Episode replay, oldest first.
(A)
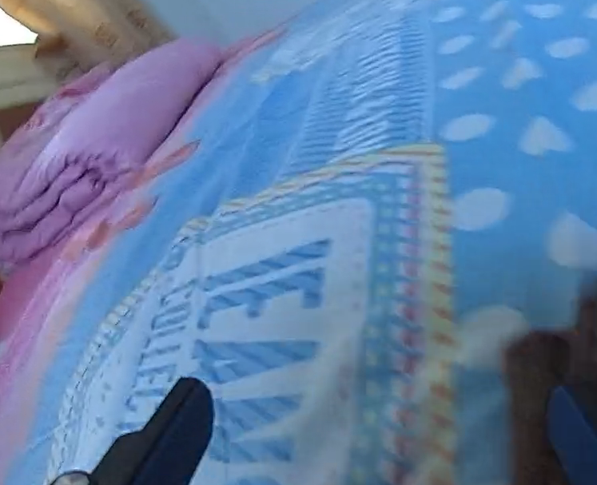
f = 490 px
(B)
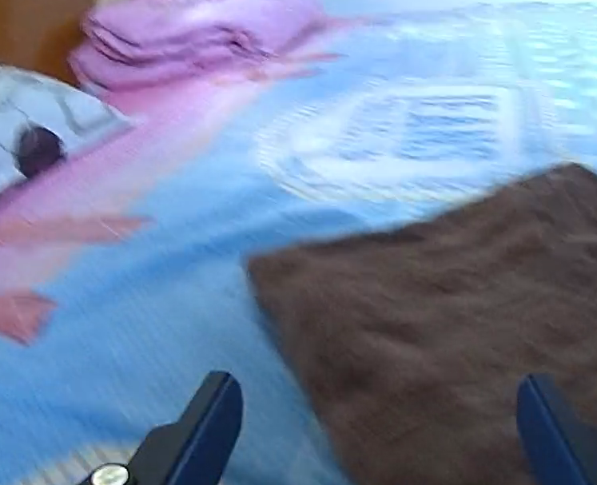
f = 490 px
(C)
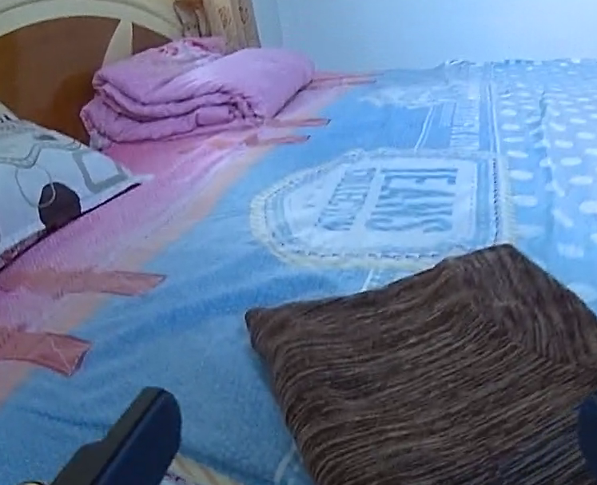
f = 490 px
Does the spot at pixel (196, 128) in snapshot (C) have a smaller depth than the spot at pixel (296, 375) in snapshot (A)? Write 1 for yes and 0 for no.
0
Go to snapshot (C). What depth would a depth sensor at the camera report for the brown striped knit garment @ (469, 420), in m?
0.242 m
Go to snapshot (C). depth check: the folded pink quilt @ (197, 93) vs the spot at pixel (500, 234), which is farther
the folded pink quilt @ (197, 93)
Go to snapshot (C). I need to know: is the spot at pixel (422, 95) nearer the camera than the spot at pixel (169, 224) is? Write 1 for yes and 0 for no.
0
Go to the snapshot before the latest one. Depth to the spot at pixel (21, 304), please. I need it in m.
0.366 m
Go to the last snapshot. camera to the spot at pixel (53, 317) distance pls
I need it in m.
0.456 m
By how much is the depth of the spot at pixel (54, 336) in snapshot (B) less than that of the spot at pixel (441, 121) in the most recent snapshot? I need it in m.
0.514 m
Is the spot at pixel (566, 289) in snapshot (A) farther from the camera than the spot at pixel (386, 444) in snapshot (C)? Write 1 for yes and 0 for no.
0
